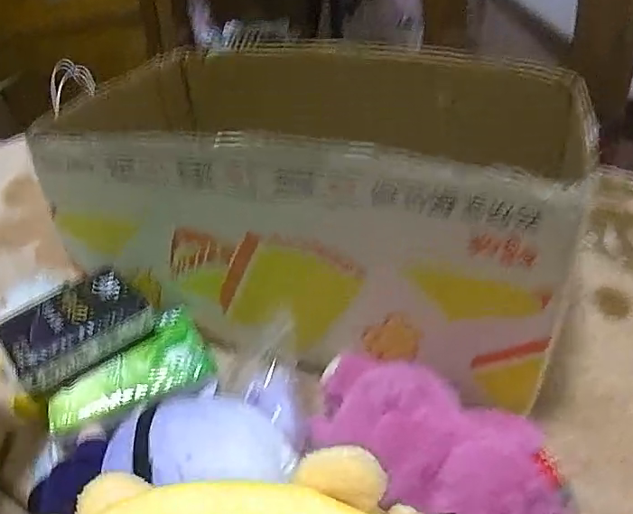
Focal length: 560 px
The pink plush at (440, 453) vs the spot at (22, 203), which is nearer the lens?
The pink plush at (440, 453)

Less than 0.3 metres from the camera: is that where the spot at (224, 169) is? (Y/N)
Y

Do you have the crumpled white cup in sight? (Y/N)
N

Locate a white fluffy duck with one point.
Not visible

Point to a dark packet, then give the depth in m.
(68, 322), 0.216 metres

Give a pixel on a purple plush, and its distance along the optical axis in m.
(195, 434), 0.168 metres

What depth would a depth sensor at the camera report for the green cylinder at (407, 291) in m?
Green cylinder not visible

